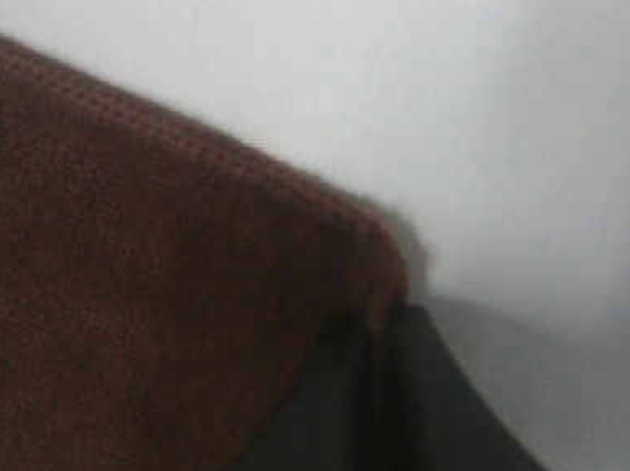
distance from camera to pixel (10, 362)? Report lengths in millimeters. 142
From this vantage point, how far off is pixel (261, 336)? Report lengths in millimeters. 133
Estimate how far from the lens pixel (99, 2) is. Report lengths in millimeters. 133
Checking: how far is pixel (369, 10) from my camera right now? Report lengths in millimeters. 122
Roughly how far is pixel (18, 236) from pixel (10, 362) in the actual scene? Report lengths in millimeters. 21
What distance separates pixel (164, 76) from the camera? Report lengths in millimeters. 133
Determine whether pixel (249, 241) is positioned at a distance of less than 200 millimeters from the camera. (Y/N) Y
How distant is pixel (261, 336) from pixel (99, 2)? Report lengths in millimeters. 60
